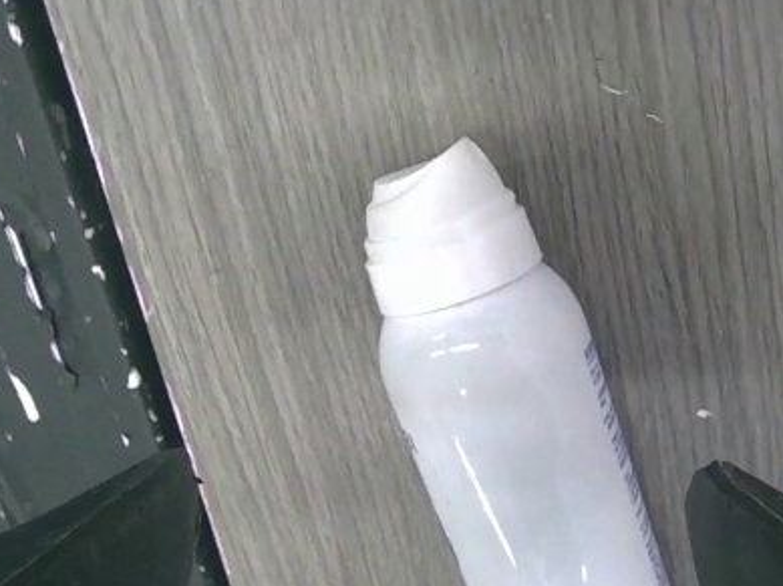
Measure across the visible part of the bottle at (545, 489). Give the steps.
Real span ≈ 4.0 cm
Endpoints: (445, 529), (627, 458)
Span in the image = √((627 - 445)² + (529 - 458)²) = 195 px
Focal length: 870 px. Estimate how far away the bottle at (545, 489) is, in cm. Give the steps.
Depth = focal length · real span / span in the image = 870 · 4.0 / 195 = 17.8 cm
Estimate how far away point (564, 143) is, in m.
0.188
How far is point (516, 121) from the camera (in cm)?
18.7
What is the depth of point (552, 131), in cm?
18.8
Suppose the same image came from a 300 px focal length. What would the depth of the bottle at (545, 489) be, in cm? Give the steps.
Depth = focal length · real span / span in the image = 300 · 4.0 / 195 = 6.2 cm
